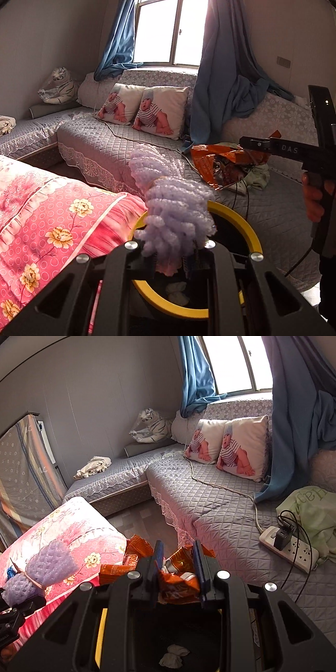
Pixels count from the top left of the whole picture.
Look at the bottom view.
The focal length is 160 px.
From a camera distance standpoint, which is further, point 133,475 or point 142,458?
point 142,458

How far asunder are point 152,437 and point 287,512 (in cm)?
204.6

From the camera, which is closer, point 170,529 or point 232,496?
point 232,496

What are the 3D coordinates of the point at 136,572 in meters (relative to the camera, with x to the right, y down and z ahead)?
(-0.018, 0.038, 0.082)

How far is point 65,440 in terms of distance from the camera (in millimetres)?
1910

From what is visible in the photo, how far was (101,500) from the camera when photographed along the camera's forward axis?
1.53 meters

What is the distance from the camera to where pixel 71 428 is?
1878 mm

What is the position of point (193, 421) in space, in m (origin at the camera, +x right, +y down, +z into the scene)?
(0.279, -0.925, 1.600)

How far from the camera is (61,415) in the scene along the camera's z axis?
171.8 cm

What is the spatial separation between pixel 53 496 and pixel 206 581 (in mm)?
2260

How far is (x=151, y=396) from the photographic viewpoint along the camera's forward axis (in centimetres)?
204.5

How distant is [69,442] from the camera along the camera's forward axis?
1954 mm

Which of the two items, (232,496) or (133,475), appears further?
(133,475)

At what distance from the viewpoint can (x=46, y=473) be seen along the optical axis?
5.152 feet

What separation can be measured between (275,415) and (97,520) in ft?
3.20

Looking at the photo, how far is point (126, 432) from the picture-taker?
7.147 ft

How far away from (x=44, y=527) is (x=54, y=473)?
1.53 metres
